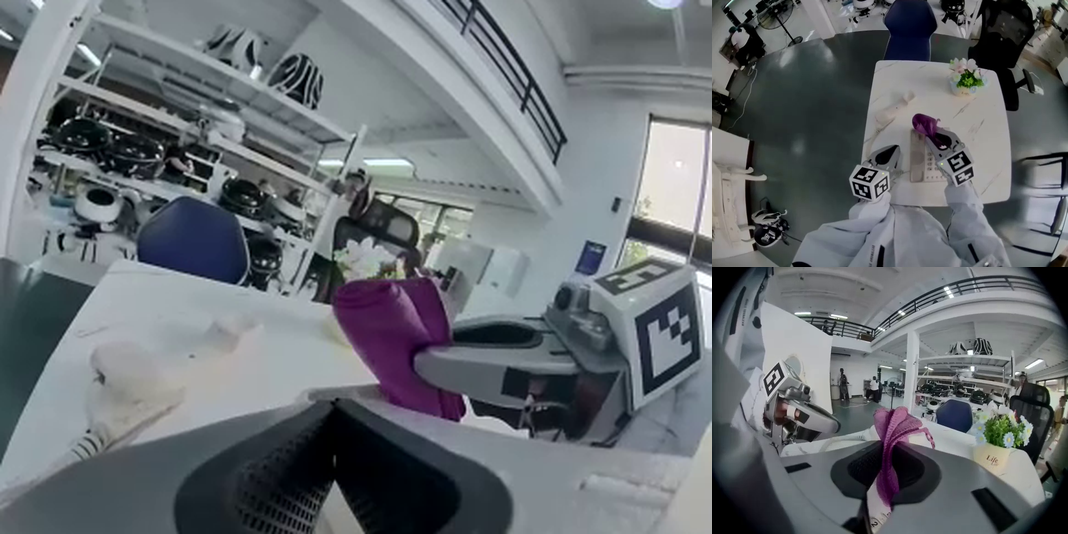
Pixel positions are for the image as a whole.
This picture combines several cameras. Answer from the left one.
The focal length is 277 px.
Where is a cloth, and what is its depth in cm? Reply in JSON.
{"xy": [393, 340], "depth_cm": 18.1}
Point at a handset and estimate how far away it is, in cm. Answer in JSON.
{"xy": [145, 373], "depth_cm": 18.3}
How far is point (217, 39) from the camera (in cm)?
142.6
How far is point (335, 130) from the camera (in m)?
1.86
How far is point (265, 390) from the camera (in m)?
0.28
